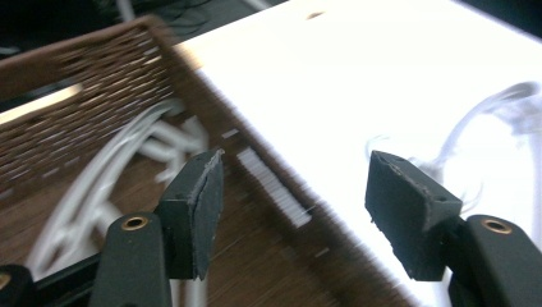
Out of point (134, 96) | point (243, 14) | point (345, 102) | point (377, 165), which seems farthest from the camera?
point (243, 14)

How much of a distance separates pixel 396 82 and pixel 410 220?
389mm

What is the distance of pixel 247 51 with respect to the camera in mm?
431

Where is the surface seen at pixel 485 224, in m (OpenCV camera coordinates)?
(0.050, 0.017, 0.064)

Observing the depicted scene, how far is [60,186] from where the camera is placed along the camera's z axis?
0.28 meters

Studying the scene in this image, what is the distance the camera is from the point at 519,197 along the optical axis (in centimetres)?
31.1

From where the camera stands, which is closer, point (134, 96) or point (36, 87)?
point (36, 87)

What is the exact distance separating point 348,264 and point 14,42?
1.58 metres

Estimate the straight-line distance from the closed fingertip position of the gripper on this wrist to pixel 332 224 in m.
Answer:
0.07

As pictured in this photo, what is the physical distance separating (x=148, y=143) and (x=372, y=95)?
0.30 meters

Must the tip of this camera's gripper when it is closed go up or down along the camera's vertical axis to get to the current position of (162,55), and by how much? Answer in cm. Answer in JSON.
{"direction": "up", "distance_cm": 10.2}

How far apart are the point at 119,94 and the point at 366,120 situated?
293mm

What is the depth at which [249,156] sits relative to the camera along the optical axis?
0.703 ft

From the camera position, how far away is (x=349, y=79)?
407mm

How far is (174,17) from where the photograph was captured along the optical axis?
1.60 meters

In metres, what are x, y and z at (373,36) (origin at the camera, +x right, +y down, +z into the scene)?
(0.180, -0.201, 0.476)

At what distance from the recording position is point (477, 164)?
334mm

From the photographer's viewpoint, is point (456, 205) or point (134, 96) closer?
point (456, 205)

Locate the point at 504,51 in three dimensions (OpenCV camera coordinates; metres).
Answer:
(0.403, -0.174, 0.472)

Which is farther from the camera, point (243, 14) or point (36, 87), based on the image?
point (243, 14)

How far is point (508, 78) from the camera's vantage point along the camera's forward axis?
1.416ft

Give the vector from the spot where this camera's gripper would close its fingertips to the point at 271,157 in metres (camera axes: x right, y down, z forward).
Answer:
(-0.009, -0.003, 0.071)

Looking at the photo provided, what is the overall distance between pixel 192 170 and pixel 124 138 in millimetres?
234

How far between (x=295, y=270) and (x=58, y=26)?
1487mm

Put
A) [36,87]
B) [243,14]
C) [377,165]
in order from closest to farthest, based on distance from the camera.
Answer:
[377,165] < [36,87] < [243,14]

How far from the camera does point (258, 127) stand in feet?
1.15

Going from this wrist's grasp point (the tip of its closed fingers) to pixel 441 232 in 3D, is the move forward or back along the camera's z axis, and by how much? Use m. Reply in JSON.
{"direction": "back", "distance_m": 0.043}
